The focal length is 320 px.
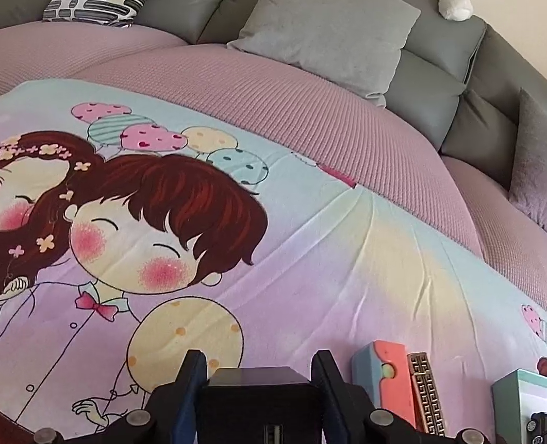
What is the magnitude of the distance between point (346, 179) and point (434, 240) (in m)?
0.13

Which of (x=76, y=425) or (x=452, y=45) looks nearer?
(x=76, y=425)

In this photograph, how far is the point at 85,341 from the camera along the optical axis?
0.447 ft

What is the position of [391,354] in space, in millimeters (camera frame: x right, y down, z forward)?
(76, 80, 177)

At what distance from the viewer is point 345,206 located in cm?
30.7

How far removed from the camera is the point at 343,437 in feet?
0.21

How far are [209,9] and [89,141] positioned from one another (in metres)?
0.83

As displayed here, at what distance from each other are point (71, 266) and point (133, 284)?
0.04 metres

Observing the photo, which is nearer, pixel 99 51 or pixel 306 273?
pixel 306 273

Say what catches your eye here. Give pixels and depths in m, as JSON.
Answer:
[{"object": "cartoon-print blanket", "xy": [360, 254], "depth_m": 0.260}, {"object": "black USB charger", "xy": [260, 419], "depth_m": 0.088}]

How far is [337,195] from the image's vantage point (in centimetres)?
31.7

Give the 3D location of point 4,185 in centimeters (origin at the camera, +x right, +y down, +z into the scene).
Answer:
(-20.2, -3.9, 17.8)

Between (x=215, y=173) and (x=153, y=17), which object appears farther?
(x=153, y=17)

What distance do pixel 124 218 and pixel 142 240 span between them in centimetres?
2.3

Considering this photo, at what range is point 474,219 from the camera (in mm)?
565

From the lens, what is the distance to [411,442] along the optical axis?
5.7 cm

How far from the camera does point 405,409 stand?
0.497 feet

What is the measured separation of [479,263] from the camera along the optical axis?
35.2 cm
